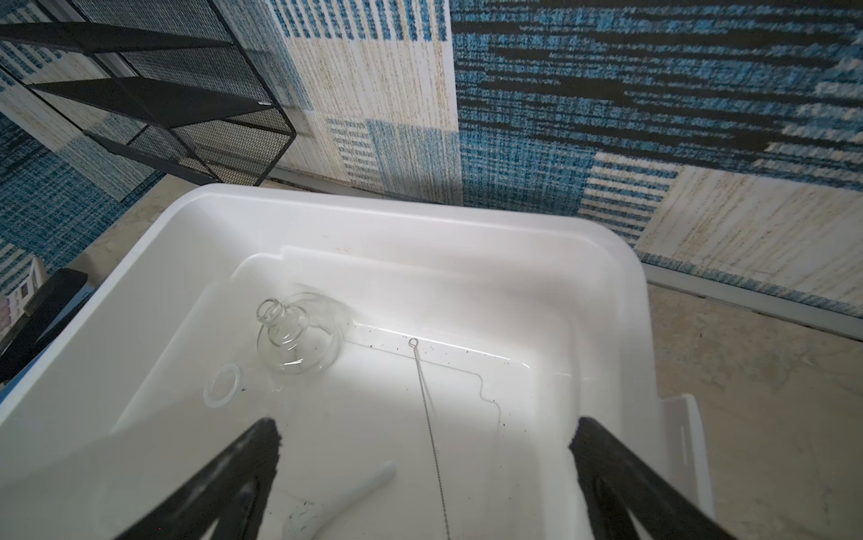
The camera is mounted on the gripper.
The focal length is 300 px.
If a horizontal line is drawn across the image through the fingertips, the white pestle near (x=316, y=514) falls below it.
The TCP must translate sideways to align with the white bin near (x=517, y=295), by 6.7 centimetres right.
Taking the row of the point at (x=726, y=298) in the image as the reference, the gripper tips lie below it.
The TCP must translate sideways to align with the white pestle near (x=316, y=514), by 9.3 centimetres left.
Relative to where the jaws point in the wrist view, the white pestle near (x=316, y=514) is 20.8 centimetres down.
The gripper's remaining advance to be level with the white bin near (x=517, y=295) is 12.3 centimetres.
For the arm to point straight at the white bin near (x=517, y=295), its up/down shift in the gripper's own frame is 2.8 centimetres down.
